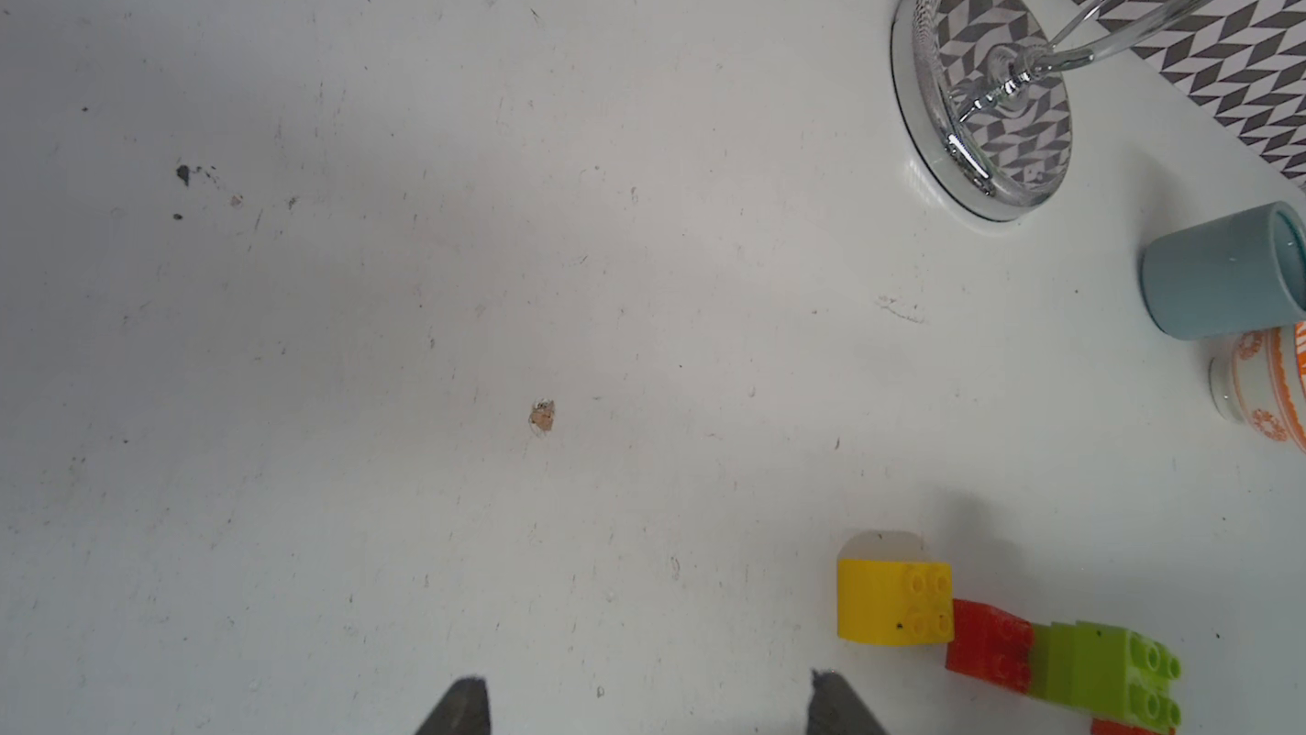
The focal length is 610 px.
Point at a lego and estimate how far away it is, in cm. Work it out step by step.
Location: (891, 600)
Edge pixels: (837, 602), (951, 602)
Size in pixels = 951 - 837 = 114 px
Actual size ≈ 5.4 cm
Depth = focal length × actual size / size in pixels = 610 × 5.4 / 114 = 28.9 cm
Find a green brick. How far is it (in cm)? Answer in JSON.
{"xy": [1100, 669], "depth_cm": 25.6}
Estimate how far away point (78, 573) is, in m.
0.16
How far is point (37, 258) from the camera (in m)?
0.17
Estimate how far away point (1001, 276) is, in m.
0.38
